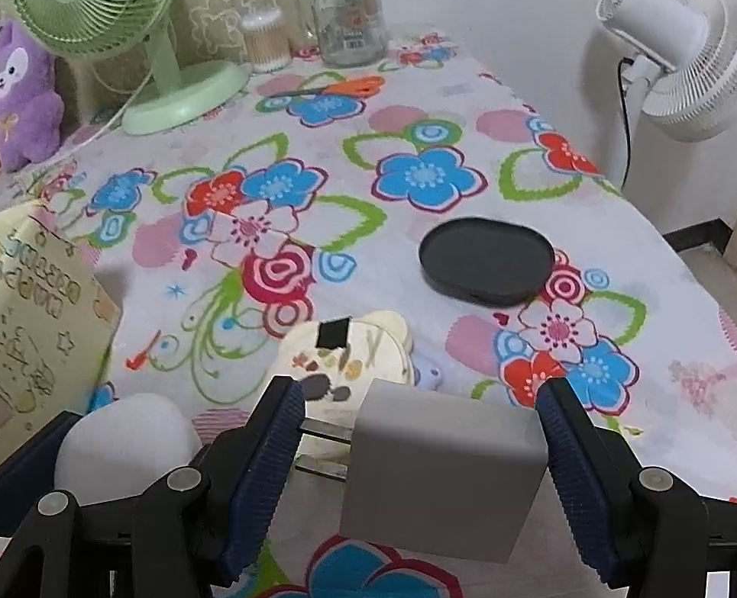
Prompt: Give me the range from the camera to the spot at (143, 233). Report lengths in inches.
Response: roughly 13.3 in

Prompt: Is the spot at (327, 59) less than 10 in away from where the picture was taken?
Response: no

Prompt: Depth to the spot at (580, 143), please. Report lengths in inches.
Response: roughly 32.0 in

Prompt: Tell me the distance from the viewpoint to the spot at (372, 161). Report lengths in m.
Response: roughly 0.355 m

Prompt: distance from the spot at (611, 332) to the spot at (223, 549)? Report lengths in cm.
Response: roughly 21.1 cm

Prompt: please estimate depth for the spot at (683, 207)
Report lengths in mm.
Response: roughly 1031 mm

